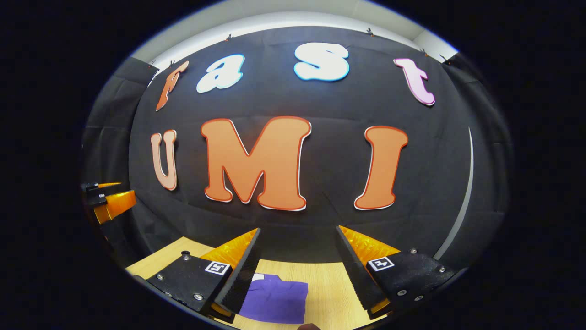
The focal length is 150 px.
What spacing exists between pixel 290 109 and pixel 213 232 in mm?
627

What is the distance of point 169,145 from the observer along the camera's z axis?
435 millimetres

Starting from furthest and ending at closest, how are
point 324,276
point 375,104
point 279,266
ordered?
point 279,266
point 324,276
point 375,104

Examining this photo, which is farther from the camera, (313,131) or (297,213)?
(297,213)

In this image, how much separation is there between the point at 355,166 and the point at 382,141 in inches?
4.66

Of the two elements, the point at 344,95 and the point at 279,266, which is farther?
the point at 279,266

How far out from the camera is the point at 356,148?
0.380 m

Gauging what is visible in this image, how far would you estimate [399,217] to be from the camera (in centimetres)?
42.3

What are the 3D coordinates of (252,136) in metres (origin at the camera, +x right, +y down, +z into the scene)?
(-0.120, -0.107, 0.395)

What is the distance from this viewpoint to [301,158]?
0.395m

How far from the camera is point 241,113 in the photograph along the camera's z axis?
39.3 cm

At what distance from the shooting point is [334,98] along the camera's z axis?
1.182 ft

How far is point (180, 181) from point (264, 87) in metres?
0.515

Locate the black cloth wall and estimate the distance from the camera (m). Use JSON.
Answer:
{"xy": [334, 105], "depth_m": 0.364}

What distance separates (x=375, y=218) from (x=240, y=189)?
0.468 meters

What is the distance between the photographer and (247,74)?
0.374 metres

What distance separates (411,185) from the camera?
391 millimetres

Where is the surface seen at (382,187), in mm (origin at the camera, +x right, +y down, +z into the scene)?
(277, 63, 398)

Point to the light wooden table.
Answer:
(329, 284)
